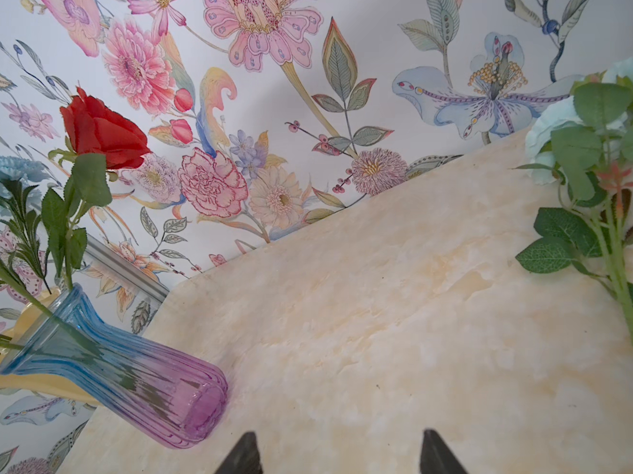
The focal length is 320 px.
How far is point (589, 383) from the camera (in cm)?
21.1
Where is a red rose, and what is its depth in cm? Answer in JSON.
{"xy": [101, 132], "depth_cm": 27.5}
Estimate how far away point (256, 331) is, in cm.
50.0
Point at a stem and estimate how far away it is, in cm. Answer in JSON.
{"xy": [286, 65], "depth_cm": 41.9}
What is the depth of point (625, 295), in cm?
21.4
